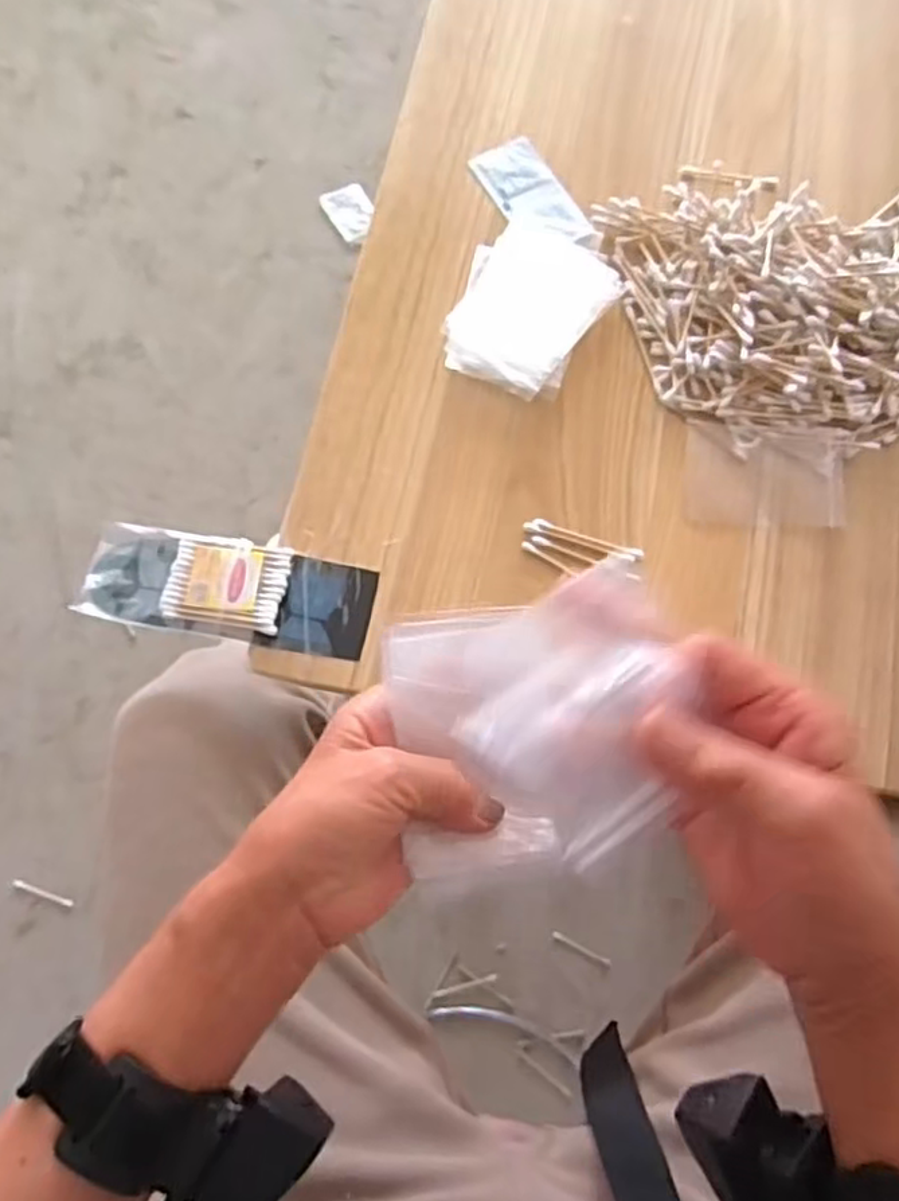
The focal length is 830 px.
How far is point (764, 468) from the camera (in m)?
0.538
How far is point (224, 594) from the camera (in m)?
0.506
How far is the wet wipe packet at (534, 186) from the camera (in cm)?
60.0
